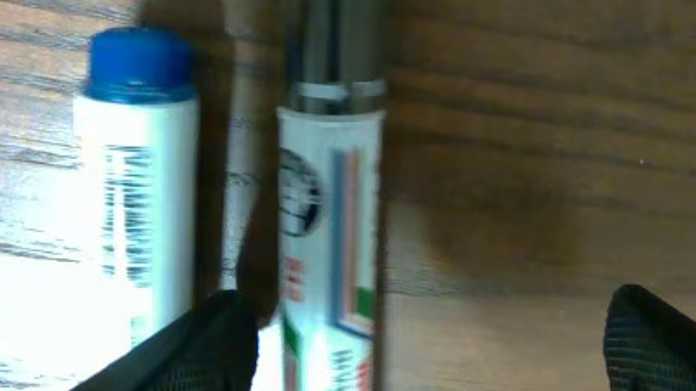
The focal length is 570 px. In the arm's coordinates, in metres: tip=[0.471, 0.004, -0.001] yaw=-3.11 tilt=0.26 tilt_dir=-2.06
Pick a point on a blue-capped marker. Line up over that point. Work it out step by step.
Blue-capped marker: pixel (138, 100)
Going straight down, the gripper lands at: (418, 301)
Offset right in the picture ≈ -0.040 m
Offset up in the picture ≈ 0.040 m
Picture right, in the arm's axes = (cos(yaw), sin(yaw)) = (cos(-3.11), sin(-3.11)) = (-1.000, -0.032)
Picture up, in the arm's axes = (-sin(yaw), cos(yaw)) = (0.032, -1.000)
Move = offset right × picture right + offset up × picture up = -0.040 × (-1.000, -0.032) + 0.040 × (0.032, -1.000) = (0.041, -0.039) m
Target = tip + move = (0.471, 0.004) + (0.041, -0.039) = (0.512, -0.035) m
Length of the move = √(0.041² + (-0.039)²) = 0.057 m
Lined up to begin with (within 0.02 m)? 0.057 ≥ 0.02, so no
